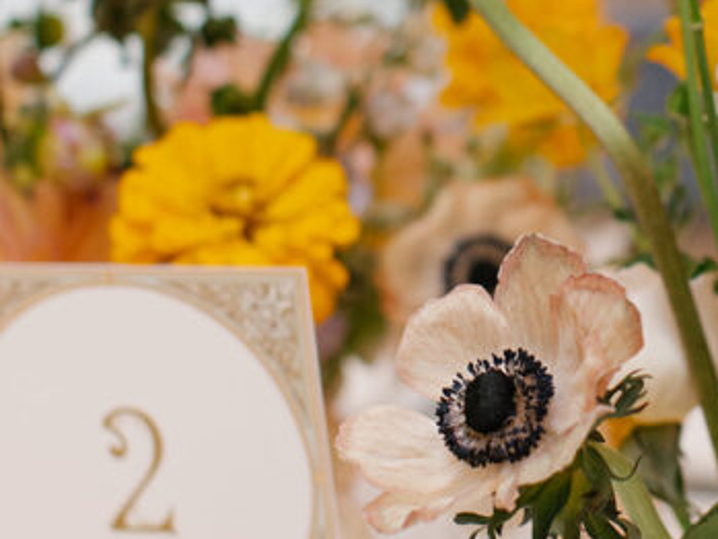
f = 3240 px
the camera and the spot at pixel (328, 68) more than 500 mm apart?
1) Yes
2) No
1
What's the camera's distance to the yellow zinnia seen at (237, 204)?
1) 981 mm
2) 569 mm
1
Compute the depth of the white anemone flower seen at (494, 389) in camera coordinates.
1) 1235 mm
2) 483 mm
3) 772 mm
3
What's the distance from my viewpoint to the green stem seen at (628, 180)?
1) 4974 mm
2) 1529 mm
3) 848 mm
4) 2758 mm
3
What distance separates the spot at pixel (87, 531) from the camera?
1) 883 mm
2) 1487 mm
1
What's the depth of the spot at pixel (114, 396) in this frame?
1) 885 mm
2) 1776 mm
1
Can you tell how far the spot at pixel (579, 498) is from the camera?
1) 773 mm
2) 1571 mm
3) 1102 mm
1
